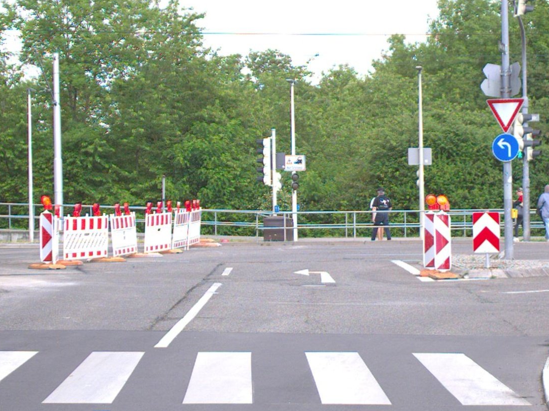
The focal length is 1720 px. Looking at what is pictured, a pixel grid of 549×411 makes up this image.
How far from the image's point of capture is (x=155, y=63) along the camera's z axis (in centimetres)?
6680

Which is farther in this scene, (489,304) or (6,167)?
(6,167)

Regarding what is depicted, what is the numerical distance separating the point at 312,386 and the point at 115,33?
176 feet

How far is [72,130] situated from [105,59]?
132 inches

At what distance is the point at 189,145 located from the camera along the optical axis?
66827mm

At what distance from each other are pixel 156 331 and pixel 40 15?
51206mm

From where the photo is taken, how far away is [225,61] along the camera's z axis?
68848 mm

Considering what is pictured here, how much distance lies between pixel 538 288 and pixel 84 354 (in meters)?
13.8

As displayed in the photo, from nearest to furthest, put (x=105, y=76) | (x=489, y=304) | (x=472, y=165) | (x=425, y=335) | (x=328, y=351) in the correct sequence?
(x=328, y=351) → (x=425, y=335) → (x=489, y=304) → (x=472, y=165) → (x=105, y=76)

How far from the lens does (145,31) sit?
6609 cm

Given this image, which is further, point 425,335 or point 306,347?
point 425,335

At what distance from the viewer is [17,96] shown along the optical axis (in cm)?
6800

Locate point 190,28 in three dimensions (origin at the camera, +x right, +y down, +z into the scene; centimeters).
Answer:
(-322, -677, 6647)

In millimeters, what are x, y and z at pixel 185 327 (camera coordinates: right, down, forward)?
(-1000, 1366, 19395)

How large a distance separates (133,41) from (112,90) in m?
2.44

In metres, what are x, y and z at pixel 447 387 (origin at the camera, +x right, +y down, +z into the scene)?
(1.38, 1.44, 13.70)

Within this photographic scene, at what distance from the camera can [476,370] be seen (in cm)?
1503

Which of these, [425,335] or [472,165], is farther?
[472,165]

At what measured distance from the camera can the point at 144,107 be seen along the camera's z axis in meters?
67.5

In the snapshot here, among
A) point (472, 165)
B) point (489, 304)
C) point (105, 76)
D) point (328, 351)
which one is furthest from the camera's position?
point (105, 76)

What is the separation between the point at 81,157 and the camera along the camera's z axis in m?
67.3

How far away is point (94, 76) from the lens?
222ft

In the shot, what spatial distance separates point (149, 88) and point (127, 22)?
2613mm
